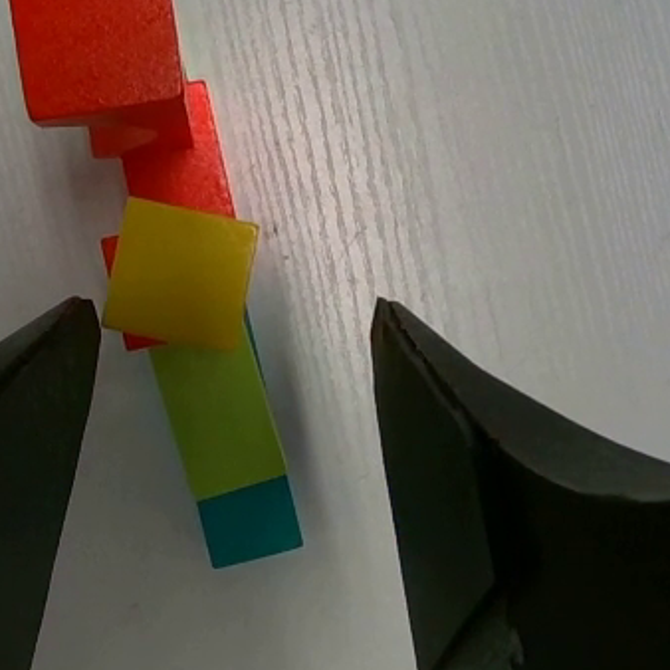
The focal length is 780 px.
**Please find the distance between the yellow cube located at (183,260) and the gripper's fingertips.**
0.016 metres

**What distance along the pointing axis separates the jaws from the green bar located at (211,389)?**
0.010 metres

**How much left-right adjustment before the fingers are lined up with the green bar located at (211,389)?**
0.007 metres to the left

**How far should you strafe to line up with the teal block located at (250,524)?**
0.002 metres to the right

